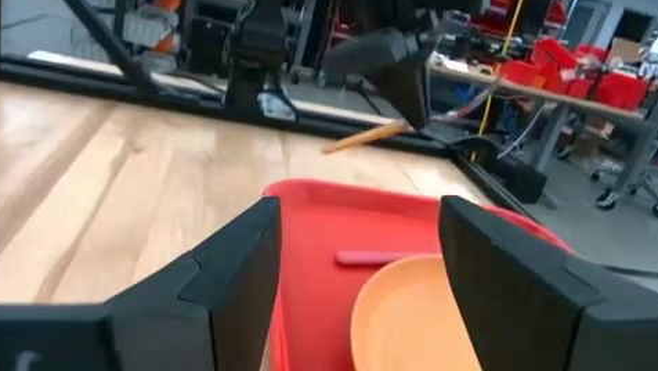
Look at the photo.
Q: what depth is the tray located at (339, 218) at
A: roughly 477 millimeters
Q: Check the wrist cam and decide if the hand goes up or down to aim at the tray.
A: down
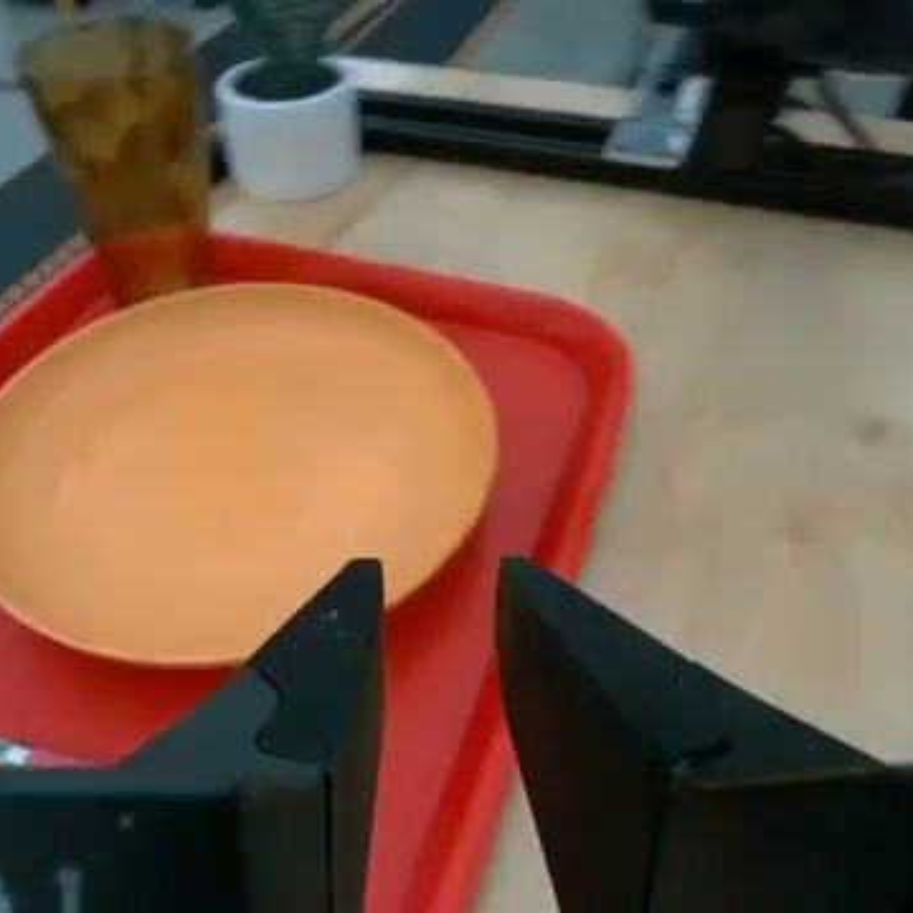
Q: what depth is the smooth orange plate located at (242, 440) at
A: roughly 432 millimeters
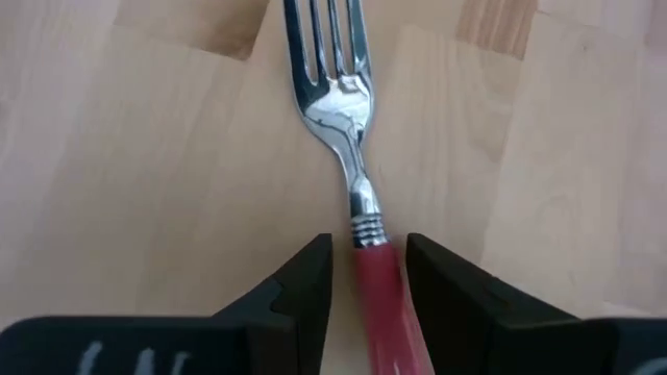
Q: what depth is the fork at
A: roughly 108 millimeters
